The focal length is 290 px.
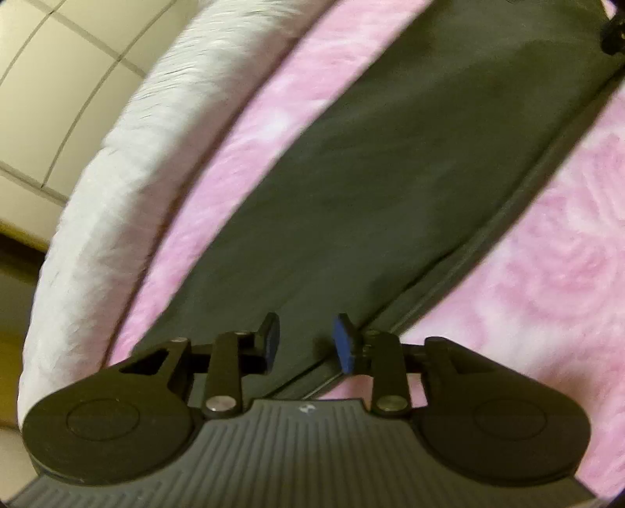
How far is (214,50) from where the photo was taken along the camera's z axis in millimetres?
333

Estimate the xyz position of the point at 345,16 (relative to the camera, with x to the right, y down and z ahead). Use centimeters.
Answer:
(5.0, -34.0, 30.2)

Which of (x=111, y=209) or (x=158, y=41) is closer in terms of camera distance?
(x=111, y=209)

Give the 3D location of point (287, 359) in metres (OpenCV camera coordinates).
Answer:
(-0.016, 0.070, 0.193)

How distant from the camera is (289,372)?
189 mm

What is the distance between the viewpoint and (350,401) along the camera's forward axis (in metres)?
0.064

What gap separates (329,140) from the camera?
8.66 inches

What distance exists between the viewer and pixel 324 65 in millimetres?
282

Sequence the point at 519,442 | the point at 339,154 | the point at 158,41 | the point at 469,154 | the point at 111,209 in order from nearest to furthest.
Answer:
the point at 519,442 → the point at 469,154 → the point at 339,154 → the point at 111,209 → the point at 158,41

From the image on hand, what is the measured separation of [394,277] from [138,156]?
366mm

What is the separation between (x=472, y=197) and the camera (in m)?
0.147

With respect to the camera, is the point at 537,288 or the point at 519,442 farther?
the point at 537,288

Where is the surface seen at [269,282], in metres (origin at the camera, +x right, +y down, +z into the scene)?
(-0.031, 0.019, 0.222)

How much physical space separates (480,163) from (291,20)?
38.9cm

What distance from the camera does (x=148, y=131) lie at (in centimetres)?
33.4

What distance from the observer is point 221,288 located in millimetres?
252

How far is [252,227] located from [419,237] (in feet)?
0.472

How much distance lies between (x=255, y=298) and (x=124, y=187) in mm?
271

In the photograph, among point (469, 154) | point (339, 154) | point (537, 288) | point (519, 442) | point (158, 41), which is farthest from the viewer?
point (158, 41)

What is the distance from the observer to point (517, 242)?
128mm

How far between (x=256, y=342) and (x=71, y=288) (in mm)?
414
